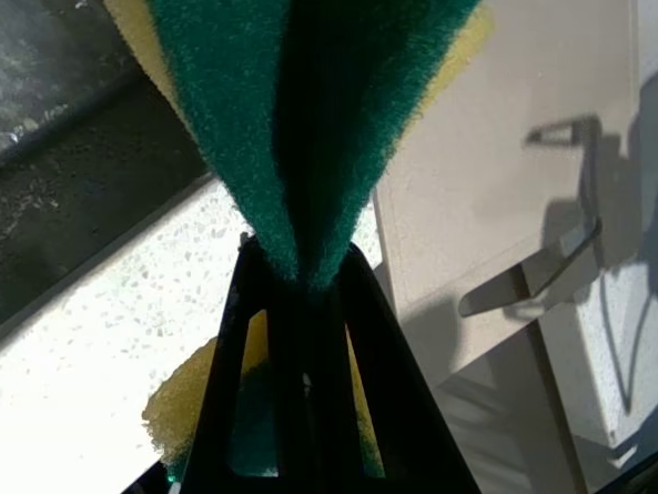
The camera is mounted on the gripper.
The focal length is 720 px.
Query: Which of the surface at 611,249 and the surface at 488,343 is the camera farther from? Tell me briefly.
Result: The surface at 611,249, by depth.
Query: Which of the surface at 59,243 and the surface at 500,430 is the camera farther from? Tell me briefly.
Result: The surface at 500,430, by depth.
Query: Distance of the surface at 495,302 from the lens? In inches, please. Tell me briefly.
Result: Estimated at 18.8 in.
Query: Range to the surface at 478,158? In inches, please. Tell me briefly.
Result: About 17.7 in.
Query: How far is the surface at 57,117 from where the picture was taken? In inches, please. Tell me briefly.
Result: Looks like 19.1 in.
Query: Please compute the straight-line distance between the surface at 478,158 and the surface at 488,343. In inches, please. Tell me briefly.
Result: About 4.7 in, straight-line.
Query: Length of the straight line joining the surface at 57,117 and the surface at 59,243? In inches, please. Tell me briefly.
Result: About 4.3 in.
